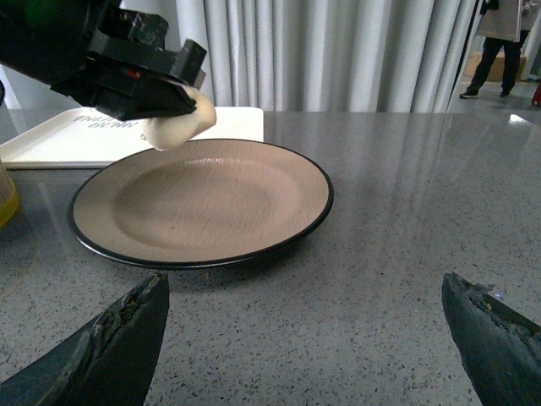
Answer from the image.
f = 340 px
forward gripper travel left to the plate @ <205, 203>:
21 cm
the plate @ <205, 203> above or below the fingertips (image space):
above
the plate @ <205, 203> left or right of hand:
left
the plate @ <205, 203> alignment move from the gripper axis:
7 cm left, 9 cm down
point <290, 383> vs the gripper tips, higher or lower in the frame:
lower
